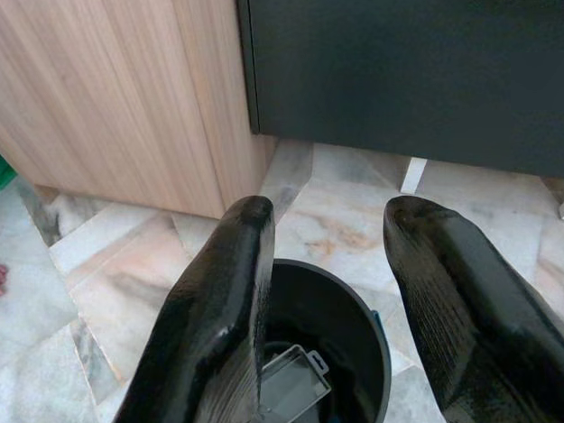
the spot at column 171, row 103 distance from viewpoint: 0.57 m
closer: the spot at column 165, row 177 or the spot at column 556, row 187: the spot at column 165, row 177
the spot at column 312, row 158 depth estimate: 1.01 m
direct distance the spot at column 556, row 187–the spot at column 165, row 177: 0.95 m
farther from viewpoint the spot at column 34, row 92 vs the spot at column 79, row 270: the spot at column 79, row 270
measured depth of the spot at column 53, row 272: 0.84 m
